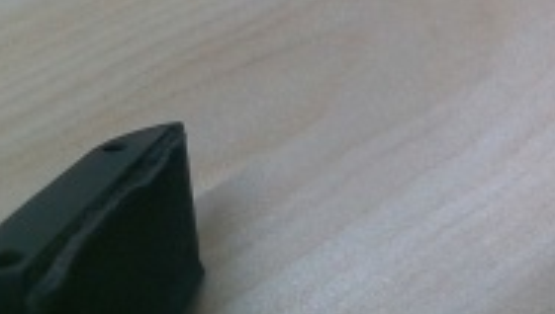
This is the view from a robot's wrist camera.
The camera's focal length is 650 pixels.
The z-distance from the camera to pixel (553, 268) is 97 mm.
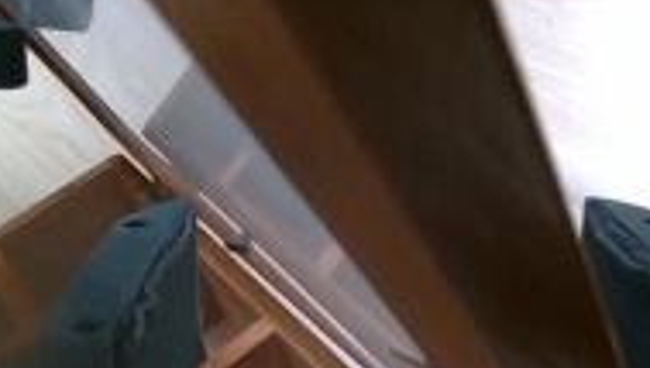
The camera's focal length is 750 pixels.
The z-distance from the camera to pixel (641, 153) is 312 mm.
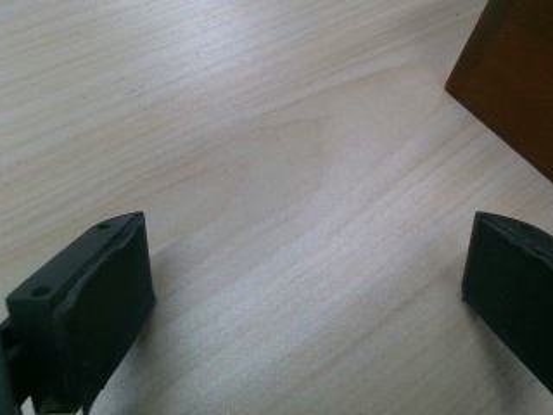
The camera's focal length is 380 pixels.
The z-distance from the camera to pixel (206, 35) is 152 mm.
